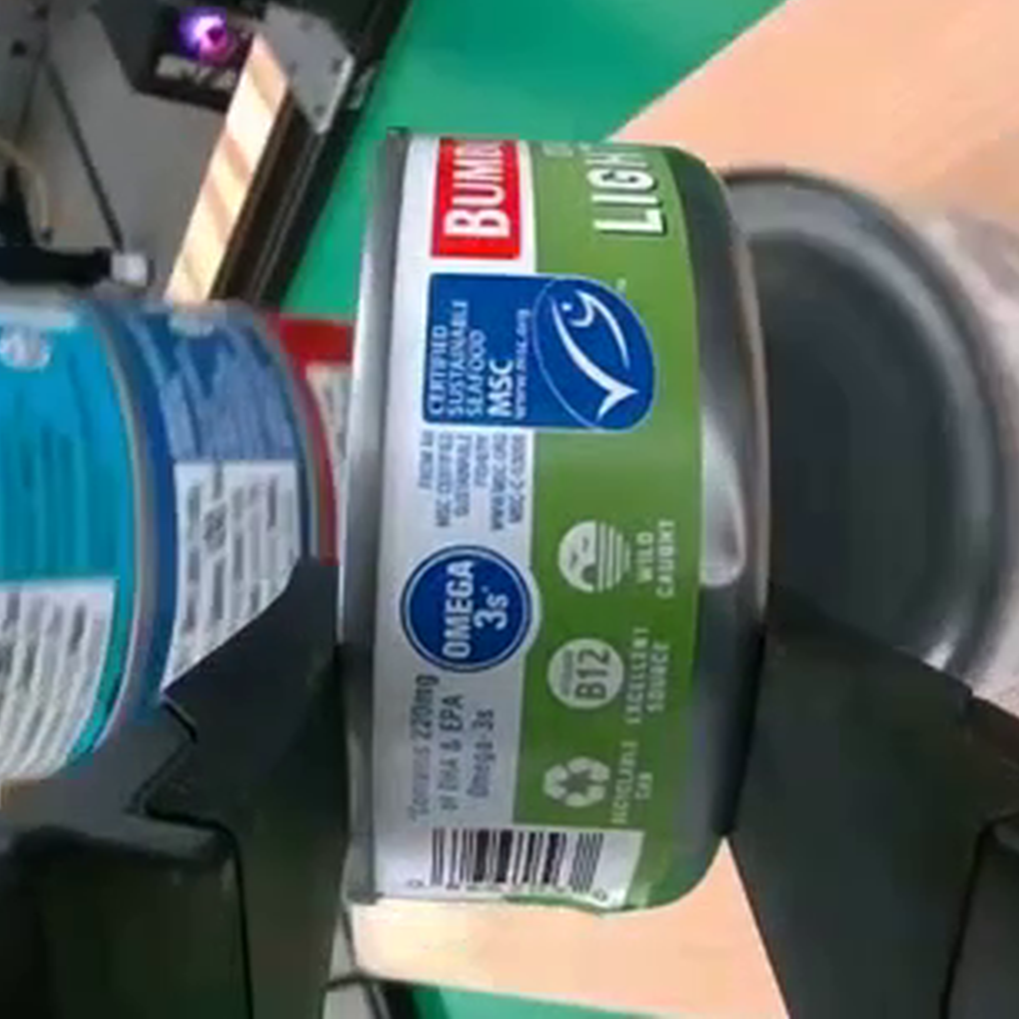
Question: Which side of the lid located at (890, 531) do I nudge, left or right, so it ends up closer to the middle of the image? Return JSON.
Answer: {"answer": "right"}

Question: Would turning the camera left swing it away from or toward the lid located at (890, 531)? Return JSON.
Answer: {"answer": "away from"}

